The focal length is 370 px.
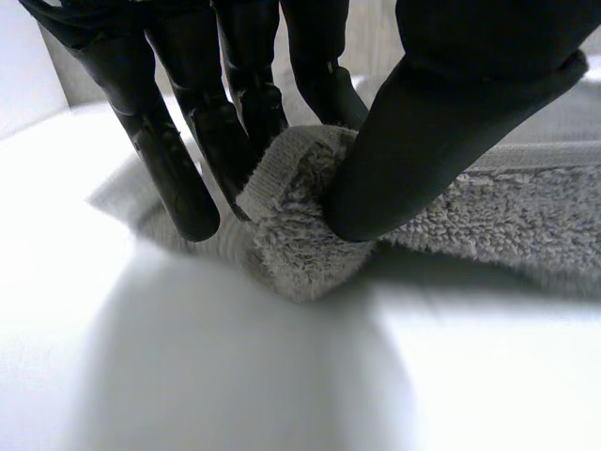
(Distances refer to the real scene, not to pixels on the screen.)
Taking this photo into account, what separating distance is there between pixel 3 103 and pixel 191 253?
0.415 m

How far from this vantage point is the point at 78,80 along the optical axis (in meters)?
0.654

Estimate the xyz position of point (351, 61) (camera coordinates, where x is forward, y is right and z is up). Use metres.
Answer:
(0.685, 0.094, 0.312)

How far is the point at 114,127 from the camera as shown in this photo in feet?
1.772

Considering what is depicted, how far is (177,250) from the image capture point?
12.55 inches

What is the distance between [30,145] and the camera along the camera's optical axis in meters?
0.479

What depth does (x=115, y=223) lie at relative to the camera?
34.7 centimetres

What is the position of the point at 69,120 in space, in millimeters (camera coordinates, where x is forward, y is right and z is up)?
(565, -358, 167)

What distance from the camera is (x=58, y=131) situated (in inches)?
20.64

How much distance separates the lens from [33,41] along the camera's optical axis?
583 millimetres

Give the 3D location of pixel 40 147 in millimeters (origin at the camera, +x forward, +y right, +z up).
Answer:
(475, -339, 105)

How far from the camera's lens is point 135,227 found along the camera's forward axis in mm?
341

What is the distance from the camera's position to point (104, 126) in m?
0.539
